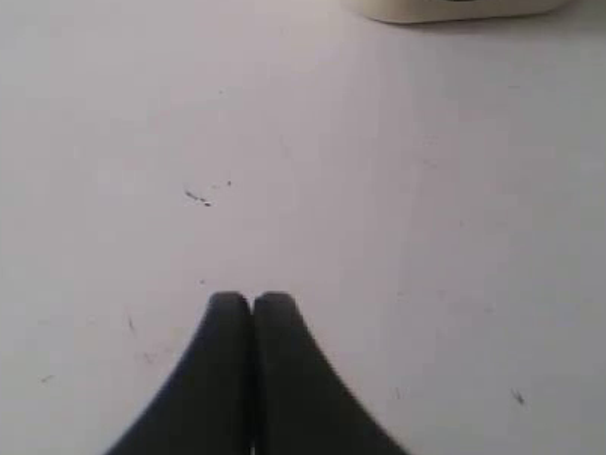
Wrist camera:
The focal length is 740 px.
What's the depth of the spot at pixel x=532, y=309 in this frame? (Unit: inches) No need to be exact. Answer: Approximately 12 inches.
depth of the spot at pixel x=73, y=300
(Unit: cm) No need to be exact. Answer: Looks like 29 centimeters.
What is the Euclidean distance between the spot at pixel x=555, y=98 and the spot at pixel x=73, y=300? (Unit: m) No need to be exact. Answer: That's roughly 0.26 meters.
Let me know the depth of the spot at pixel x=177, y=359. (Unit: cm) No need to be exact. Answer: Somewhere near 28 centimeters.
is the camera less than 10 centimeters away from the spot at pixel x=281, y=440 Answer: Yes
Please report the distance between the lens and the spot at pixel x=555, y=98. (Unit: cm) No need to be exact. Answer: The spot at pixel x=555, y=98 sits about 40 centimeters away.
